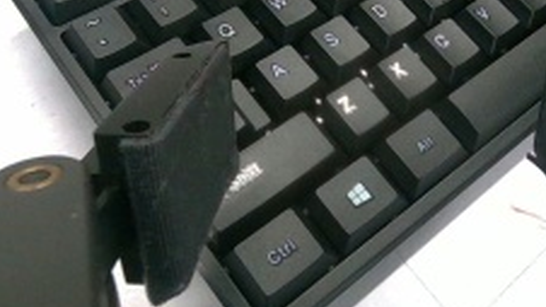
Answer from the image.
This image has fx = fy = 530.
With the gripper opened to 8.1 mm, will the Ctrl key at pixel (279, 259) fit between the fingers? No
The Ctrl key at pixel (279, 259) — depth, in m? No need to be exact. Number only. 0.12
